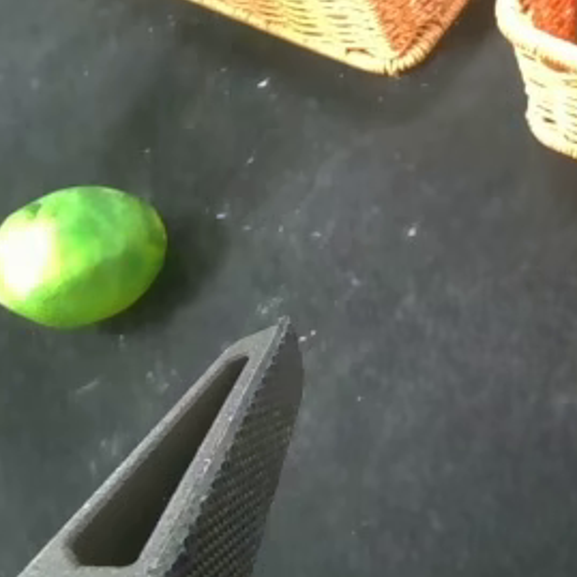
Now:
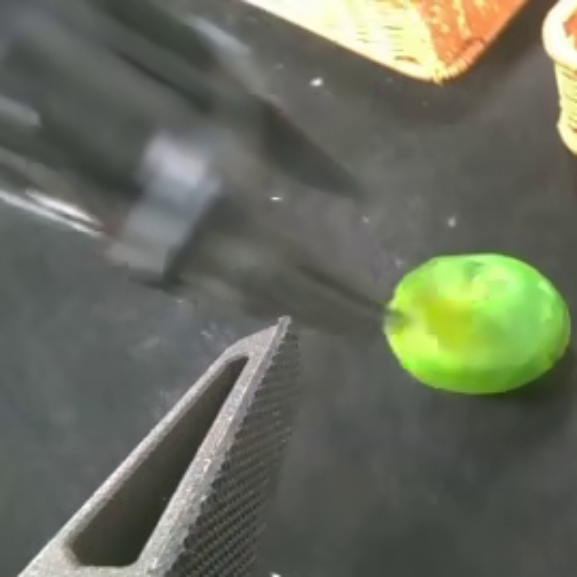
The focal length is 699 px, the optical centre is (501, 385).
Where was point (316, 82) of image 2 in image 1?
[261, 84]
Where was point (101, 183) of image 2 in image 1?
moved
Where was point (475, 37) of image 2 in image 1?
[430, 20]
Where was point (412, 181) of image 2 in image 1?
[367, 188]
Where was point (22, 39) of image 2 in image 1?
out of view
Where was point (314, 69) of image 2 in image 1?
[260, 70]
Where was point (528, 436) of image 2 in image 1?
[502, 478]
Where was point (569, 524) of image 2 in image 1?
out of view
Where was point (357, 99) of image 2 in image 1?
[306, 100]
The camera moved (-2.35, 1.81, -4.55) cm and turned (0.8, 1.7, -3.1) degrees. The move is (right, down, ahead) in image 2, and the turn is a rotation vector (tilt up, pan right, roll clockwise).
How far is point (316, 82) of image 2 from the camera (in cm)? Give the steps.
Same point in image 1: (261, 84)
Lens distortion: small
Corrected for the turn = (261, 84) rotated by (-0.8, -1.7, 3.1) degrees = (256, 79)
Parallax in x = 256 - 316 = -60 px
Pixels from centre = 256 - 501 = -245 px
Depth = (focal length · move right - pixels from centre · move ahead) / parallax = (699 · (-2.35) - (-245) · (-4.55)) / (-60) = (-1642.65 - 1114.75) / (-60) = -2757.4 / (-60) = 46.0 cm
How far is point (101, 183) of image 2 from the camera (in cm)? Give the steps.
Same point in image 1: it moved, so can't triangulate
Depth by eye ≈ 22.0 cm
